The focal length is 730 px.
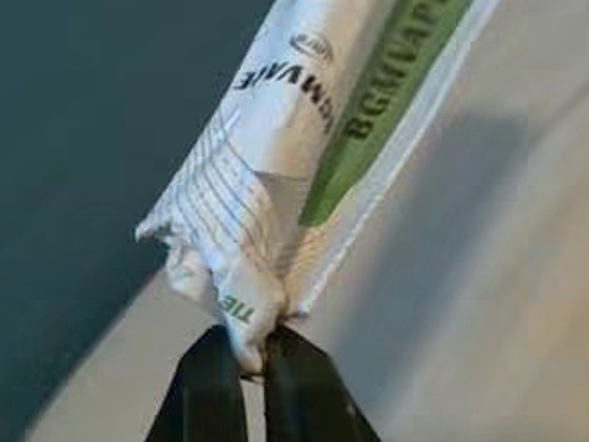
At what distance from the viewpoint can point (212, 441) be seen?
7.6 cm

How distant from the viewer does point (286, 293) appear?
109 millimetres

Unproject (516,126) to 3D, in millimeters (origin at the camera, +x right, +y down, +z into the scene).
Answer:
(83, -35, 294)

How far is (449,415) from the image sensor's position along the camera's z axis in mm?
201

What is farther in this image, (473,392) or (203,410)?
(473,392)

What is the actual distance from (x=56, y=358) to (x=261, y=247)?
27.2 cm

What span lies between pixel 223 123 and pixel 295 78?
14 millimetres

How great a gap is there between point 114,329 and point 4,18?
0.159 meters

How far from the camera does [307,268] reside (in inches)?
4.62

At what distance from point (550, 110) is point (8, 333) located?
253 mm

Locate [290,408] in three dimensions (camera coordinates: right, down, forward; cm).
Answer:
(-0.1, 2.1, 8.2)

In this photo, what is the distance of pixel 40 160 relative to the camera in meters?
0.330

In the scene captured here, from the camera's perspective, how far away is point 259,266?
10.6cm

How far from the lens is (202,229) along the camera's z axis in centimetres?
11.1

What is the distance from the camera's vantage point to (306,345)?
9.3 cm

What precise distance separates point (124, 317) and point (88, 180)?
0.241 feet

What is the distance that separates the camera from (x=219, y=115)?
12.2 centimetres

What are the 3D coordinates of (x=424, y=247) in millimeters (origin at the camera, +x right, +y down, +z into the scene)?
(44, 9, 262)

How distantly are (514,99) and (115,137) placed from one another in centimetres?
18.0
